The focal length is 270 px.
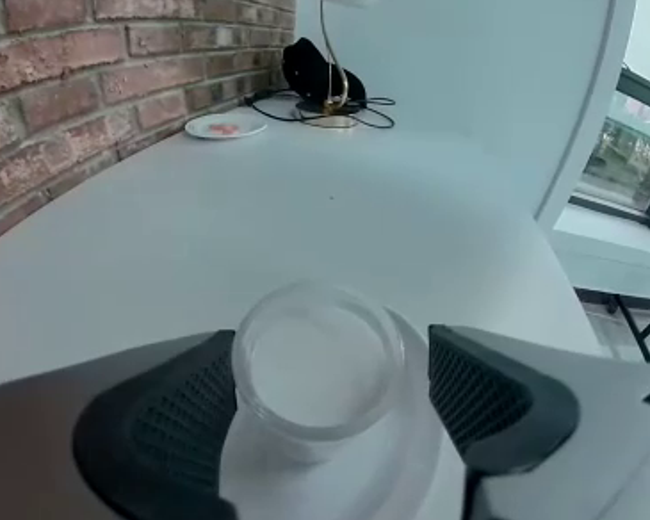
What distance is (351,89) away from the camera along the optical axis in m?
0.615

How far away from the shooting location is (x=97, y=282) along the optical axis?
7.51 inches

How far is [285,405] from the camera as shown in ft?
0.479

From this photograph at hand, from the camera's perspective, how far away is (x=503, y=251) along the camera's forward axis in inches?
10.19

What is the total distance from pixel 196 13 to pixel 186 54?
0.275 ft

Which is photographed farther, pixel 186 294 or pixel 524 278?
pixel 524 278

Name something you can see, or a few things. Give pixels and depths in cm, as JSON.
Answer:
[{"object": "cup", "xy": [316, 355], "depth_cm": 16.7}]

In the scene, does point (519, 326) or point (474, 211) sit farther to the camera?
point (474, 211)

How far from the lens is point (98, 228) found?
23.4 centimetres

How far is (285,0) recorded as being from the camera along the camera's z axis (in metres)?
0.571

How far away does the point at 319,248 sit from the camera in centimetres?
24.8

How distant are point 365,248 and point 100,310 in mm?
227

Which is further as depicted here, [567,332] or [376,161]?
[376,161]

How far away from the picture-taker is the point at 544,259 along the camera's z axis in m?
0.253

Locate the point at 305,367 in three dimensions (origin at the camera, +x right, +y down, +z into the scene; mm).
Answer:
(-12, 65, 162)

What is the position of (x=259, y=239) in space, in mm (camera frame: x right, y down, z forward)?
(-62, -18, 249)

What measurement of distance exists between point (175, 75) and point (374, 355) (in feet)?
1.699

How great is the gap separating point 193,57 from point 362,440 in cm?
59.1
